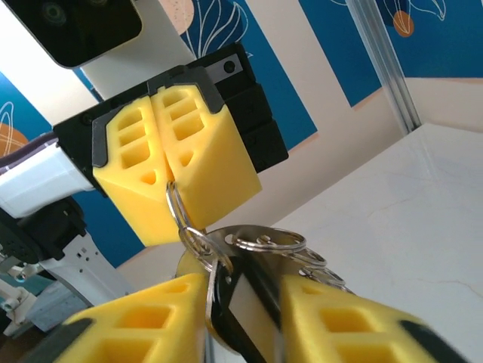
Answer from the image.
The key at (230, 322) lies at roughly eight centimetres from the camera.
